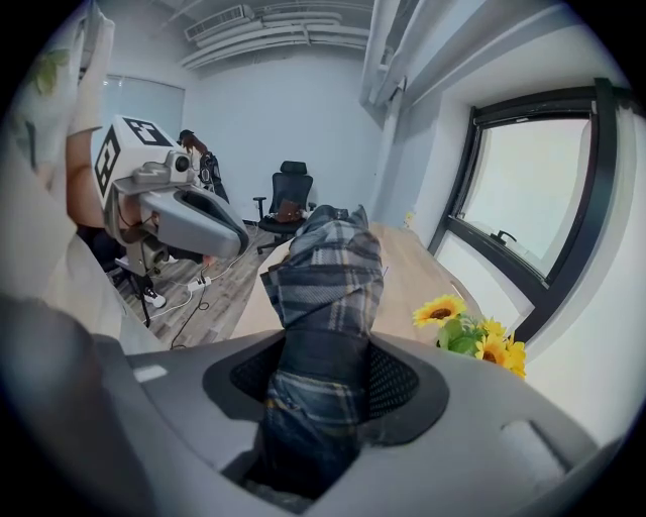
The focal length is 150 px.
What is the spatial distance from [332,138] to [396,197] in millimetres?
1172

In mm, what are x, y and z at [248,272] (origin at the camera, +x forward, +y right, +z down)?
(1521, -828, 164)

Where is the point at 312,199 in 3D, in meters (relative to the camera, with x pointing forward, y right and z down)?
(2.127, -0.199, -0.837)

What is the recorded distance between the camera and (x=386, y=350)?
75mm

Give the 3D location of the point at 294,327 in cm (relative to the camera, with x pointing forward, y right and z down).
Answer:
(8.5, -1.9, 4.2)

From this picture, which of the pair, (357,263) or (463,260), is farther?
(463,260)

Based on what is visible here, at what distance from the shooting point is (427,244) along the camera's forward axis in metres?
1.124

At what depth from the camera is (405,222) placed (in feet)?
3.350

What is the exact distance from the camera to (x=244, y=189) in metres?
2.149

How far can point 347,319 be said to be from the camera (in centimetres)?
8.3

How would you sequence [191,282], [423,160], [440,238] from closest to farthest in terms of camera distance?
[423,160] < [440,238] < [191,282]

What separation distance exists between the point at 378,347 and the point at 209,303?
1.461 m

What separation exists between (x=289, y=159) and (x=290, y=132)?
14.47 inches

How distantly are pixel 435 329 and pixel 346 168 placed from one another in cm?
207.5

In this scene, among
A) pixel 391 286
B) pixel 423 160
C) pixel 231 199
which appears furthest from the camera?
pixel 231 199

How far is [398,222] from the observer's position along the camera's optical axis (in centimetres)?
126.7

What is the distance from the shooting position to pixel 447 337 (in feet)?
0.599

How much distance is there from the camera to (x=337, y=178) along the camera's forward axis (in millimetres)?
1945

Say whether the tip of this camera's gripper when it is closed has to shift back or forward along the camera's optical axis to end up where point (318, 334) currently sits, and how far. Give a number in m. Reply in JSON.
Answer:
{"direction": "back", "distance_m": 0.030}

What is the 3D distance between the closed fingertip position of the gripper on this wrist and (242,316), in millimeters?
274

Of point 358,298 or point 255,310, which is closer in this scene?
point 358,298

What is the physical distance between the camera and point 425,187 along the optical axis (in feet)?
2.968

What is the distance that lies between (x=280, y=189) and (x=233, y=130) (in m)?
1.280

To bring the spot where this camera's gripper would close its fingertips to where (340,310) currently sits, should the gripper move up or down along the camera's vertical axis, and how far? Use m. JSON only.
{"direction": "up", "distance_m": 0.023}

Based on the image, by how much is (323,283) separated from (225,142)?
290.4 cm

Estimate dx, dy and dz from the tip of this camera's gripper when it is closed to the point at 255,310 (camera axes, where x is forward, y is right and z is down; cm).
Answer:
(21.4, -15.4, 7.0)

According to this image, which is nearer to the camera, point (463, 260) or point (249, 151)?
point (463, 260)
